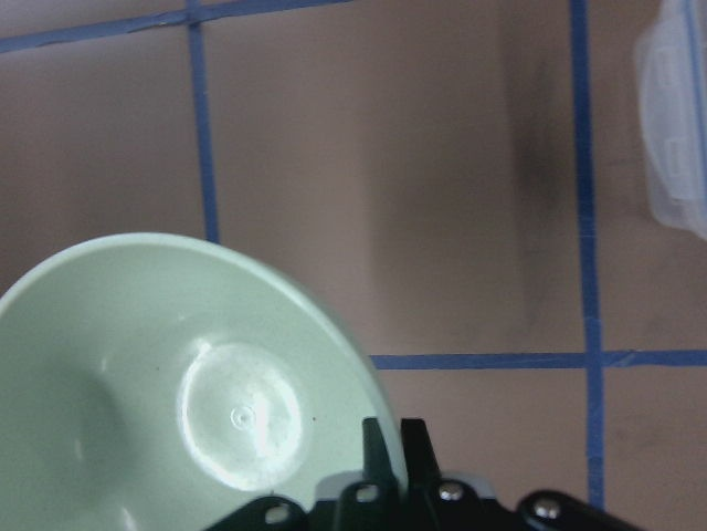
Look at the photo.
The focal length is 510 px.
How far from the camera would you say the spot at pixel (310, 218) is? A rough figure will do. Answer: about 34 cm
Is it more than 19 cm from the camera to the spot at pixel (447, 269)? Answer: yes
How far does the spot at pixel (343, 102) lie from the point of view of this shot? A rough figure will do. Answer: about 33 cm
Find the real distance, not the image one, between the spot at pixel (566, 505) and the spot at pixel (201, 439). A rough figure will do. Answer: about 14 cm
